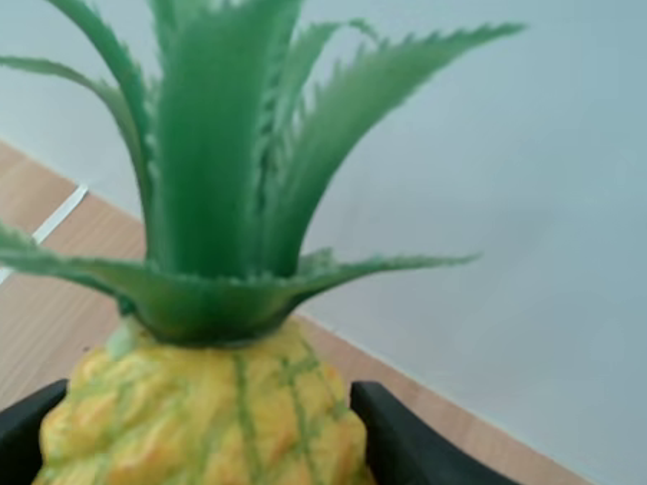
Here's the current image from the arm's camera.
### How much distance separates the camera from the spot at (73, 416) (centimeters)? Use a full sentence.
In camera coordinates, the spot at (73, 416) has a depth of 8 centimeters.

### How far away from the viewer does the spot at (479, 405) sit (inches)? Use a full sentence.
Relative to the camera, the spot at (479, 405) sits at a depth of 17 inches.

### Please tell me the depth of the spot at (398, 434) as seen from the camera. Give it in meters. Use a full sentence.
The estimated depth of the spot at (398, 434) from the camera is 0.09 meters.

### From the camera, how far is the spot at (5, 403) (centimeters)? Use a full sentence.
The depth of the spot at (5, 403) is 39 centimeters.

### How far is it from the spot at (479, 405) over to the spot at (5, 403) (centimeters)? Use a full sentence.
Measured in 3D, the distance from the spot at (479, 405) to the spot at (5, 403) is 36 centimeters.

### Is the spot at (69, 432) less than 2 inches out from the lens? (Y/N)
N.

